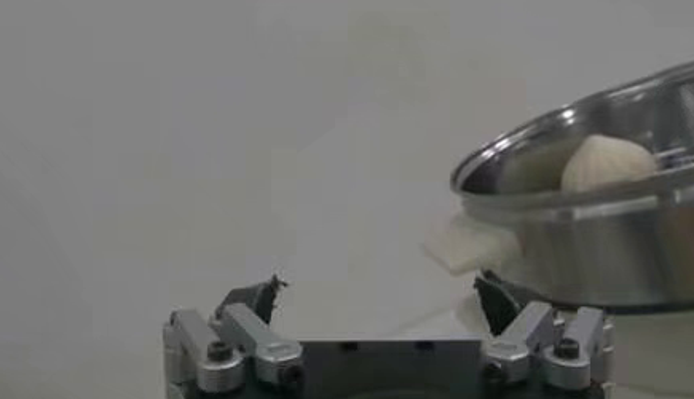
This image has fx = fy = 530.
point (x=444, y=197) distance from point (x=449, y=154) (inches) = 2.2
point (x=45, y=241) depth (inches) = 24.0
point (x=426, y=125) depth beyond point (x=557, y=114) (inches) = 6.7
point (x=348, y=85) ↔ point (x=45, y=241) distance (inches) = 15.7
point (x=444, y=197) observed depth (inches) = 26.7
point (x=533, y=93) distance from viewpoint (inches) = 25.8
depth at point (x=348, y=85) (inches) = 24.6
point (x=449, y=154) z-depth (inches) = 26.1
